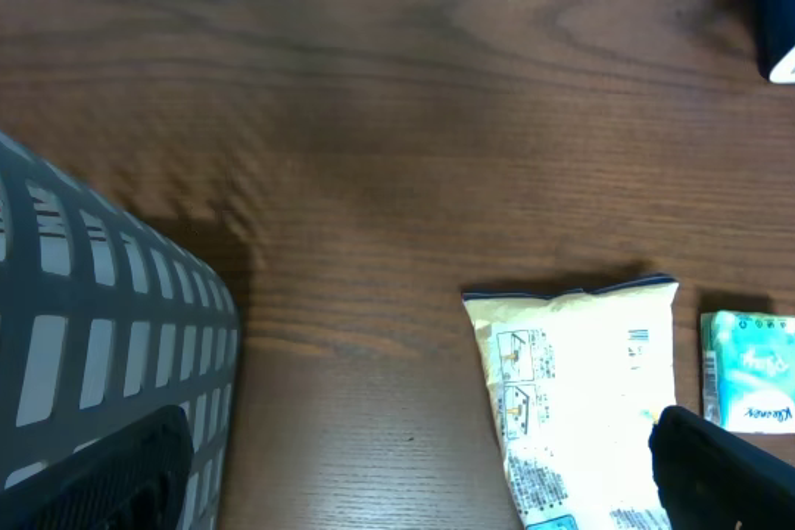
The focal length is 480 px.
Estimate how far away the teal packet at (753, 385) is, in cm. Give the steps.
Physical size ≈ 7.2 cm
Edge pixels: (751, 314), (755, 432)
Apparent size = √((755 - 751)² + (432 - 314)²) = 118 px
Distance from the camera = focal length × physical size / apparent size = 480 × 7.2 / 118 = 29.3 cm
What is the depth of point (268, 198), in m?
0.34
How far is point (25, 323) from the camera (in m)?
0.12
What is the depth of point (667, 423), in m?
0.09
